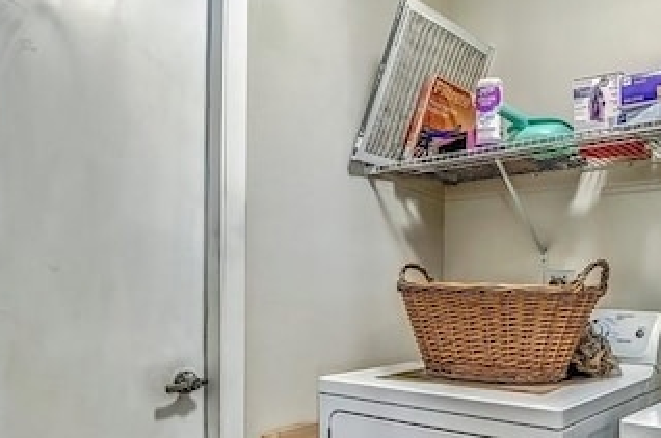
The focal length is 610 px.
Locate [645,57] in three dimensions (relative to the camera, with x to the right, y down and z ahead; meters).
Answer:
(1.01, -0.52, 1.85)

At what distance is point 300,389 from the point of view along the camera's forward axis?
6.19ft

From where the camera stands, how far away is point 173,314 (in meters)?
1.72

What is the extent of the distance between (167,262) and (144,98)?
0.43 meters

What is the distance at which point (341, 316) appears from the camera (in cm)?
202

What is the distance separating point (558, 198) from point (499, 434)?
1.09 m

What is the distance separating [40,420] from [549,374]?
1.17m

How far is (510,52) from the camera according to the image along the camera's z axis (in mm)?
2258

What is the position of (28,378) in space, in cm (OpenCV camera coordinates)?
(-66, 37, 149)

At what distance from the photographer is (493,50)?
7.58 feet

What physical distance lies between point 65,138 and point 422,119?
1.07m

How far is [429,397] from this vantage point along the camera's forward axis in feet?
4.38

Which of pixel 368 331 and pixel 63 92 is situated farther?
pixel 368 331

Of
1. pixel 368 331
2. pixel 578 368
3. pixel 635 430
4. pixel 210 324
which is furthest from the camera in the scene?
pixel 368 331

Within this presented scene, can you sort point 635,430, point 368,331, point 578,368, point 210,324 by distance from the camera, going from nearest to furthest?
1. point 635,430
2. point 578,368
3. point 210,324
4. point 368,331

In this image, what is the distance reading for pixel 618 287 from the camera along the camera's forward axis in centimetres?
184

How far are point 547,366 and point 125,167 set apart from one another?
1.16 meters

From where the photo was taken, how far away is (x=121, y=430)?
1.61 meters

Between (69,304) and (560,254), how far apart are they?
1.47 m

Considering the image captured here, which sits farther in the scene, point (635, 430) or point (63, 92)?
point (63, 92)

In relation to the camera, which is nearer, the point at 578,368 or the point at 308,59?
the point at 578,368

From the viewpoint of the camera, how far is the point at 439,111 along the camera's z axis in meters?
2.13

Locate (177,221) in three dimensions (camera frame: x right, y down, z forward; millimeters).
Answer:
(-393, 13, 1755)
